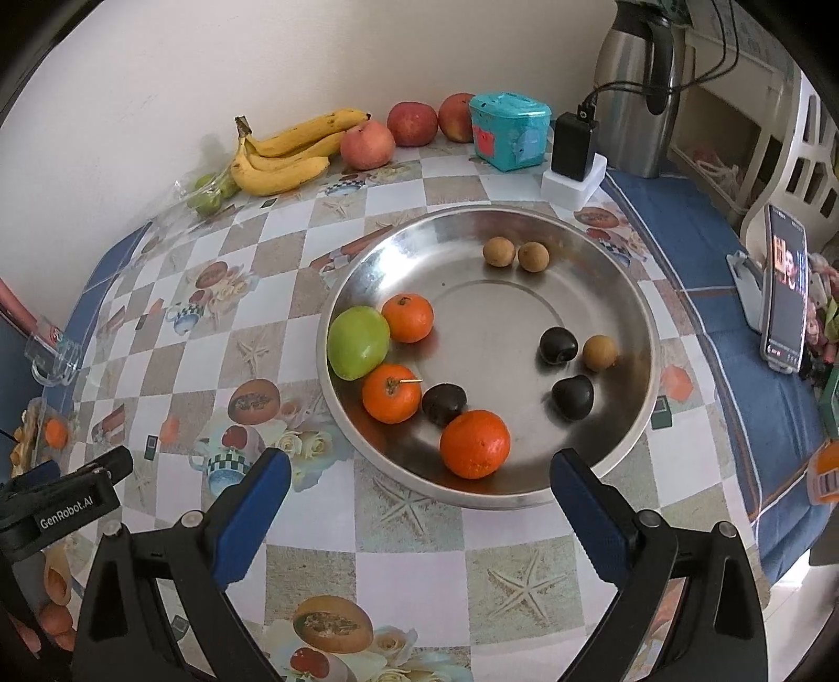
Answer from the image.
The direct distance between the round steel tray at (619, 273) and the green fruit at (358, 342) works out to 20 cm.
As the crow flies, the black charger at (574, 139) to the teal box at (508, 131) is 8 cm.
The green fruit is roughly 4 cm across.
